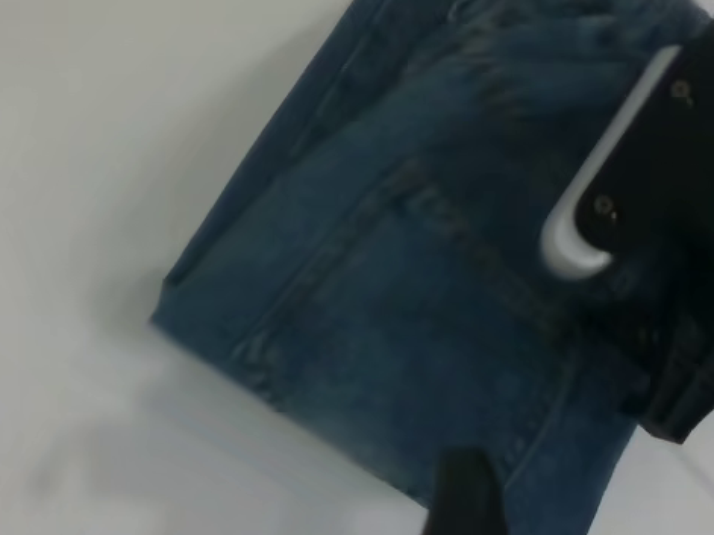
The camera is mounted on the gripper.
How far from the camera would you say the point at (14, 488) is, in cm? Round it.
37cm
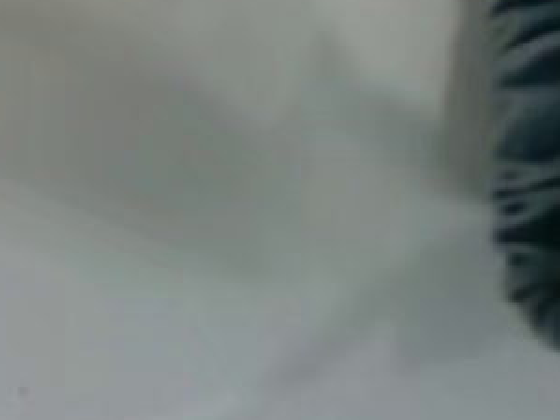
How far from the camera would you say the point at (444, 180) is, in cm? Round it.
14cm
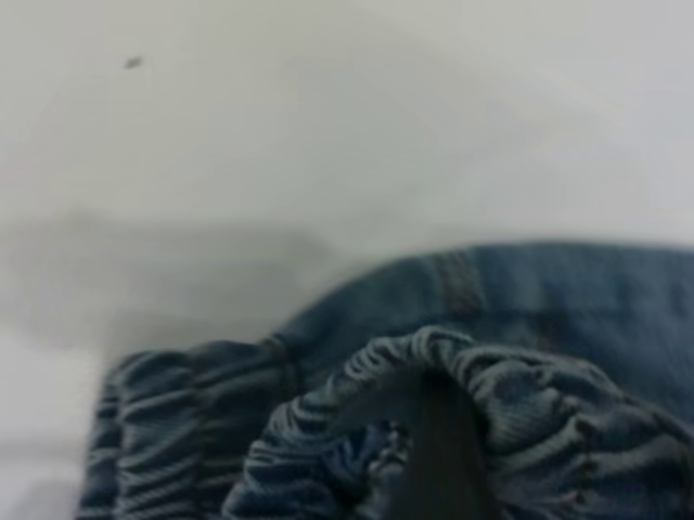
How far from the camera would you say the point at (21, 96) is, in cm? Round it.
15cm
